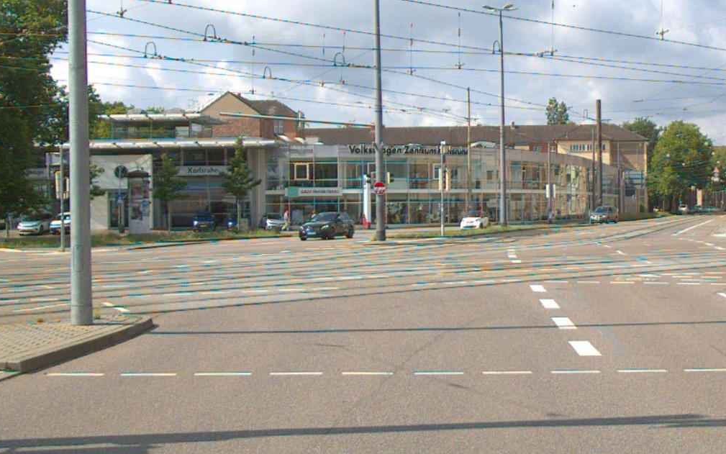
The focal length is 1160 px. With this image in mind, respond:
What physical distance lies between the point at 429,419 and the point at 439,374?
267 centimetres

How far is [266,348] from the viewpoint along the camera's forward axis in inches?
541

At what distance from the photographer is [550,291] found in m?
21.7

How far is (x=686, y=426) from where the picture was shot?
8477 millimetres

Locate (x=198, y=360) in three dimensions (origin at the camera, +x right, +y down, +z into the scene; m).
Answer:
(-1.73, 1.35, 12.66)

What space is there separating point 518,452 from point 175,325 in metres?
9.22

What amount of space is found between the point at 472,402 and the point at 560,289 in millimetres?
12646

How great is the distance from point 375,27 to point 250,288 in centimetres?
3414

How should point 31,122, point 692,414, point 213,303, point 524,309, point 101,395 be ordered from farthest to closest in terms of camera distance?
point 31,122, point 213,303, point 524,309, point 101,395, point 692,414

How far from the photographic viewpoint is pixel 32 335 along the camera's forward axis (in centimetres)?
1411

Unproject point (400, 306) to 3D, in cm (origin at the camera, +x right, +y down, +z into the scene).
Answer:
(61, 124, 1903)

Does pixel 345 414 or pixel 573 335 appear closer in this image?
pixel 345 414

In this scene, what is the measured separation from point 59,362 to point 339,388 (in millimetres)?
3278

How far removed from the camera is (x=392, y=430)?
849 centimetres

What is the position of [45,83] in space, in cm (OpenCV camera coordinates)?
(-1955, -850, 7477)

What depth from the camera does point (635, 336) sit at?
14.8 m

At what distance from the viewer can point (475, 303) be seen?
19467mm

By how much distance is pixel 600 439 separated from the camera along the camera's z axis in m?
8.00

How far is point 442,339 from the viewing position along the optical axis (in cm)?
1469

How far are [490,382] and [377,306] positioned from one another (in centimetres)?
831

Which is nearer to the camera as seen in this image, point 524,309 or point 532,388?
point 532,388

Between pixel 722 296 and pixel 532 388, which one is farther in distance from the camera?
pixel 722 296

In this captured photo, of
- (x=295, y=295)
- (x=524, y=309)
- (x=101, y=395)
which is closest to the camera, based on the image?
(x=101, y=395)
